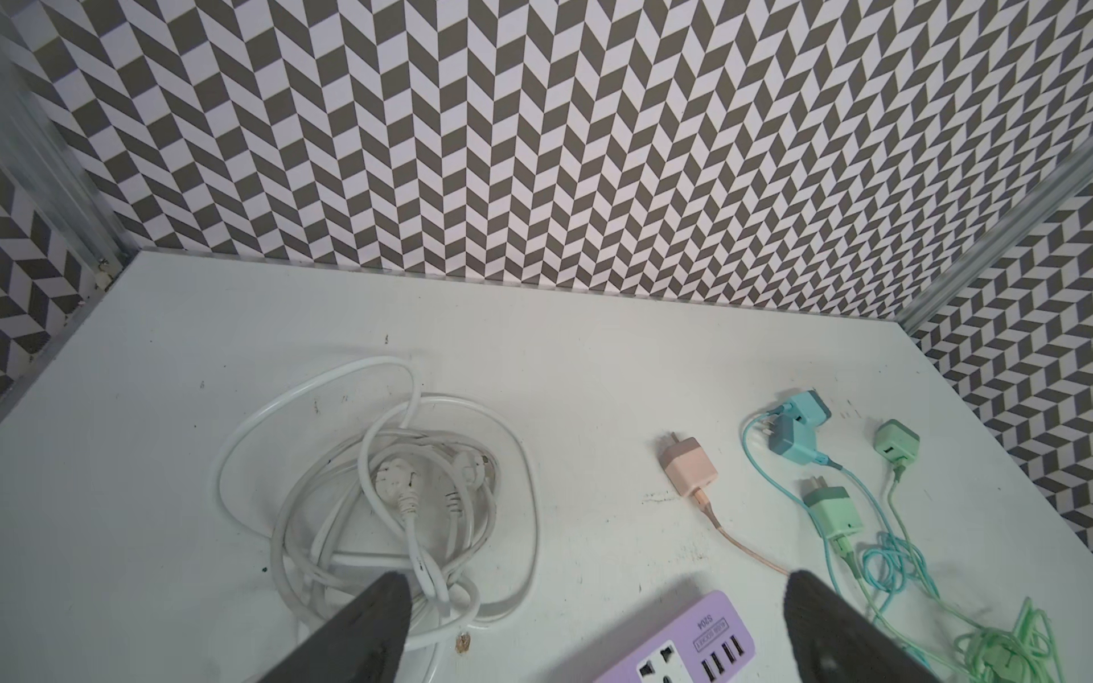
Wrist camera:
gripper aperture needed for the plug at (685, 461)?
The plug at (685, 461): about 4.6 centimeters.
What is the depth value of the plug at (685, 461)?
Roughly 39.3 centimeters from the viewpoint.
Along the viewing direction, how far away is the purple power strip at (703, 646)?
The purple power strip at (703, 646) sits about 28.8 centimeters away.
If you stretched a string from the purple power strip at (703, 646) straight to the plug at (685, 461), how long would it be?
About 15.1 centimeters apart.
